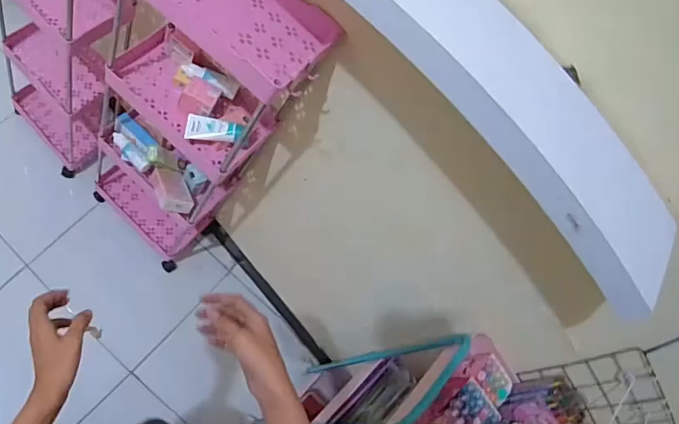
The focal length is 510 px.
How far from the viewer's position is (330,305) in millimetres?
1207

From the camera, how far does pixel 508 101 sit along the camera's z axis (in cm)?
46.5

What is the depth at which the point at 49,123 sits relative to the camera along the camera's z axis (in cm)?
125.1

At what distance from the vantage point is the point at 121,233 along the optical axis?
1.275 metres

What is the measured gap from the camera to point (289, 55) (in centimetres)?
71.2

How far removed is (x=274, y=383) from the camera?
17.95 inches

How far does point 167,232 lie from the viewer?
129.1 centimetres

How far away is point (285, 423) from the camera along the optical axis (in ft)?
1.451

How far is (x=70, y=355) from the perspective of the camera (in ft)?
1.350
